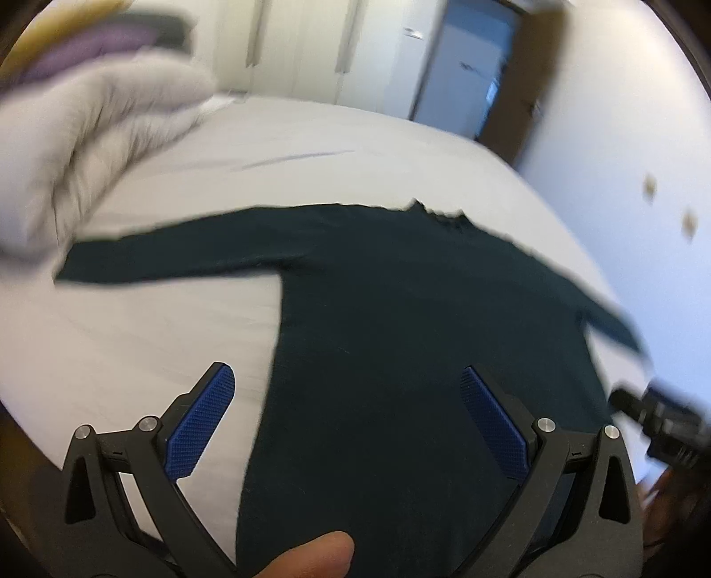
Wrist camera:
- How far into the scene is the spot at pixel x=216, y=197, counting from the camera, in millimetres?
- 431 mm
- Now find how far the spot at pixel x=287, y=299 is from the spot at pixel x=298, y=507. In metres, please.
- 0.208 m
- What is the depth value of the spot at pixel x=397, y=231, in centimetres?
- 43.1 cm
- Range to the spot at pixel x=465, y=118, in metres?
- 2.939 m
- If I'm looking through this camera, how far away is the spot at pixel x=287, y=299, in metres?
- 0.295 m
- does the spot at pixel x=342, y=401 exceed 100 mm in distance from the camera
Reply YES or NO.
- YES
